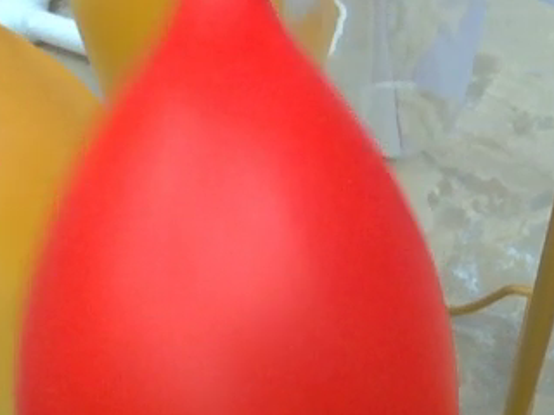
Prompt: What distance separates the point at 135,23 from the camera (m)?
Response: 0.27 metres

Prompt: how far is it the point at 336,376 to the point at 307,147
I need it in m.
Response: 0.03 metres

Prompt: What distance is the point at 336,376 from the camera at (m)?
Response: 0.11 metres

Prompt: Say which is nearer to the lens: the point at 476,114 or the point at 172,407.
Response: the point at 172,407

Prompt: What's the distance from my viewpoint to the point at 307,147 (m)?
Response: 0.11 metres

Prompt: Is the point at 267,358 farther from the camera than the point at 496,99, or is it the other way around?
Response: the point at 496,99

